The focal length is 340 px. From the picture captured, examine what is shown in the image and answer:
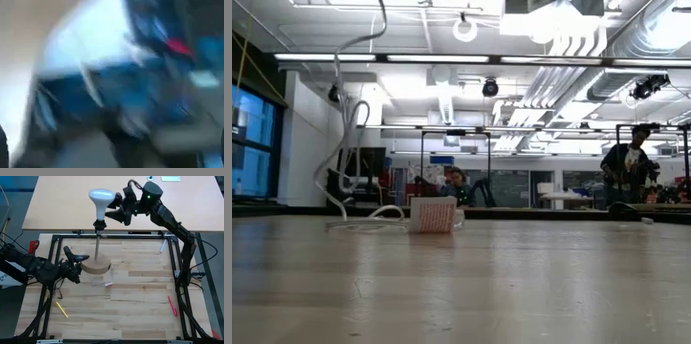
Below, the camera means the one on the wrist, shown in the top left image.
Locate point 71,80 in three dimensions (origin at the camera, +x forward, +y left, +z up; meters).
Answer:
(2.745, 0.336, 0.025)

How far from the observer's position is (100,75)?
102.53 inches

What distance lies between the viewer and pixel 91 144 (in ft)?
3.84

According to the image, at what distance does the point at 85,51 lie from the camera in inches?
99.31

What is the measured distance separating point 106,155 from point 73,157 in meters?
0.12

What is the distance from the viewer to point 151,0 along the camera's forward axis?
1.02m

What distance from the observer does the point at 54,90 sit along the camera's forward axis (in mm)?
2817

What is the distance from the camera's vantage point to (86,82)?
264.4 centimetres

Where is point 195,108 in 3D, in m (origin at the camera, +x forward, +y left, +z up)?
(1.018, -0.244, -0.073)

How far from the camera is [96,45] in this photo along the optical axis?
2.48 m

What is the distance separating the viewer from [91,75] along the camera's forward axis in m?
2.63

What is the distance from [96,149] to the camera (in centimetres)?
113.5

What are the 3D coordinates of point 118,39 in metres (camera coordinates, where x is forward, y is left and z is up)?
(2.418, -0.038, 0.317)
